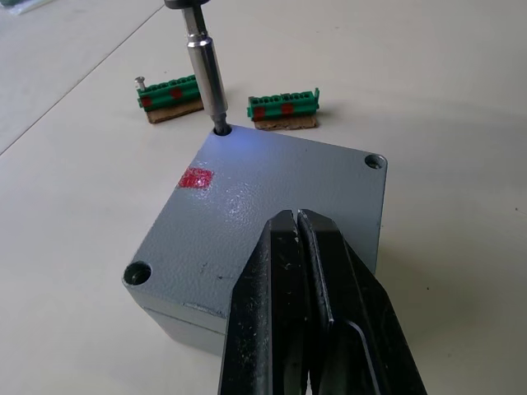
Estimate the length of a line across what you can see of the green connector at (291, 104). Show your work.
True size ≈ 4.8 cm
Edge pixels: (247, 110), (317, 101)
Apparent size = sqrt((317 - 247)^2 + (110 - 101)^2) = 71 px
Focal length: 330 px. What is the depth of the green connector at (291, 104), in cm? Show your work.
Distance = focal length * true size / apparent size = 330 * 4.8 / 71 = 22.3 cm
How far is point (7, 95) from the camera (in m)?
0.235
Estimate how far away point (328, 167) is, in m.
0.124
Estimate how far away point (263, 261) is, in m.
0.076
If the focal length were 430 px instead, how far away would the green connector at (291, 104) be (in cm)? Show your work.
Distance = focal length * true size / apparent size = 430 * 4.8 / 71 = 29.1 cm
